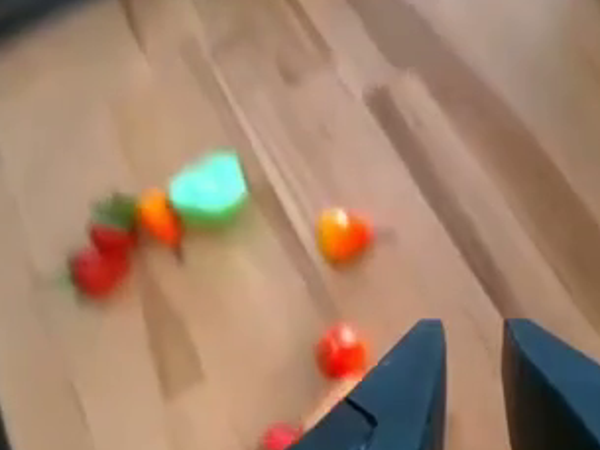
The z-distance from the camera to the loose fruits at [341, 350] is 381 mm.
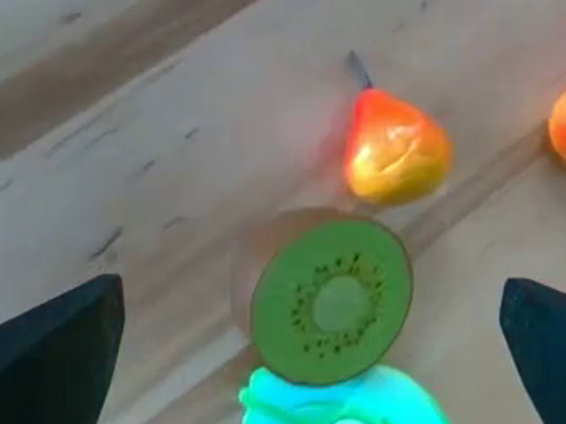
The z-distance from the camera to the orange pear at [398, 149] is 157 mm.
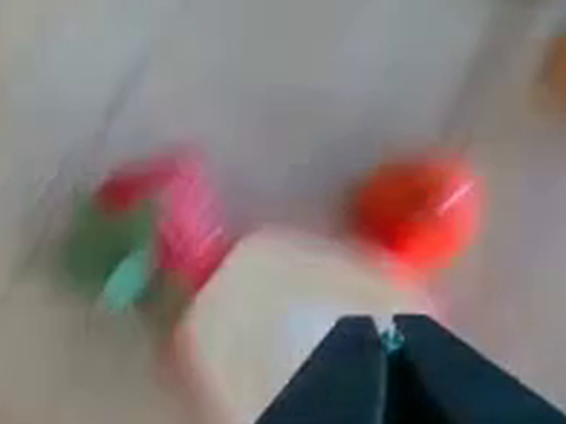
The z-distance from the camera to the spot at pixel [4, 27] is 227 mm.
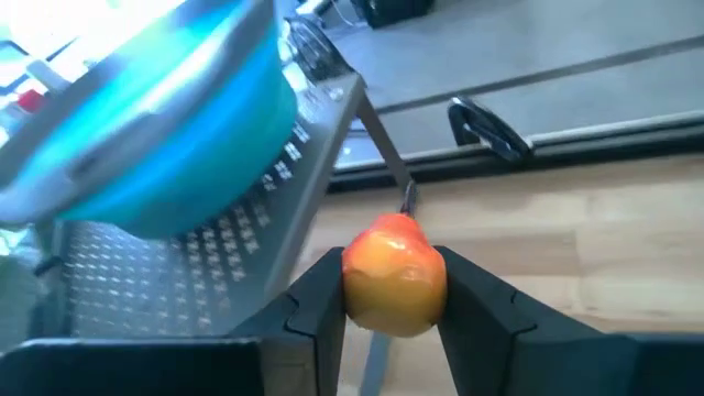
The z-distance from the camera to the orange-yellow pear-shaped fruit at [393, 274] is 82 mm.
